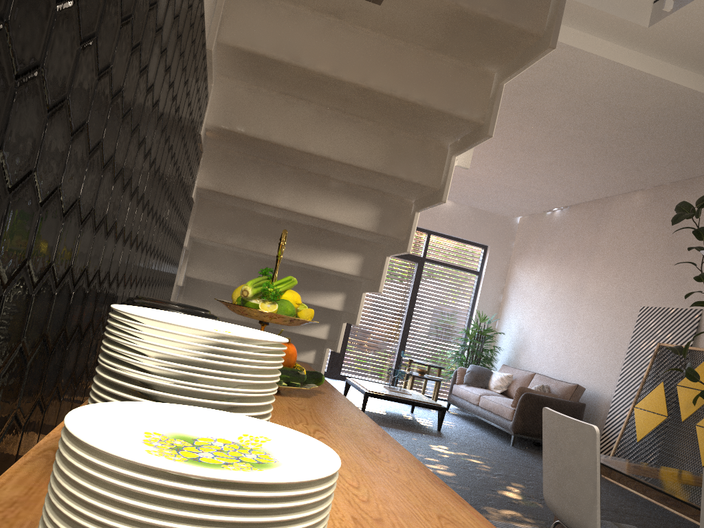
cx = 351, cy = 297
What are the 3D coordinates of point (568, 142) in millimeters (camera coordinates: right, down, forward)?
(2290, -1640, 6447)

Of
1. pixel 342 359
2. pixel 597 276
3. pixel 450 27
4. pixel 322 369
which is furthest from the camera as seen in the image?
pixel 342 359

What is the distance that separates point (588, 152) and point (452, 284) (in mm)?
4643

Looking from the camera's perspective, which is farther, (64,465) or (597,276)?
(597,276)

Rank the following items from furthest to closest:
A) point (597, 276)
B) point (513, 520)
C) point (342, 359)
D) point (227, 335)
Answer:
point (342, 359) → point (597, 276) → point (513, 520) → point (227, 335)

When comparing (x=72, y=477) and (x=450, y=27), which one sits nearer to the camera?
(x=72, y=477)

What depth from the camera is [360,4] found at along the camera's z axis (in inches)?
67.4

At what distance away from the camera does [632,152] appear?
248 inches

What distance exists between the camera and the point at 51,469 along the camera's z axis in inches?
26.1

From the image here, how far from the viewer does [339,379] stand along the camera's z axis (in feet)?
34.5

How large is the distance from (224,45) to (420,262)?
9134 mm

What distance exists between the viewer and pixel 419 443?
20.4ft

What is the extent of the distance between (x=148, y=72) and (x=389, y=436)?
848mm

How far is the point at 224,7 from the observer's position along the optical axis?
5.75 ft

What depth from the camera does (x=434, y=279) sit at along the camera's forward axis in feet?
35.8

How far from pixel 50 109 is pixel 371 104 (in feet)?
5.23

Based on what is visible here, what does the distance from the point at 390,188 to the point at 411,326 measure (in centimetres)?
856

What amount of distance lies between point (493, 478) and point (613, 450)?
2.15 metres

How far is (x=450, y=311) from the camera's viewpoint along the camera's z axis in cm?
1100

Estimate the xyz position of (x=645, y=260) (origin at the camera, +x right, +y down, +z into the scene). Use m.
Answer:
(3.62, -0.45, 7.50)

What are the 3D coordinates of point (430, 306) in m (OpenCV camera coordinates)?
(1.41, 0.16, 10.92)

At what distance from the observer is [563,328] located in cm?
891

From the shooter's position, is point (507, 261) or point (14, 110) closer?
point (14, 110)
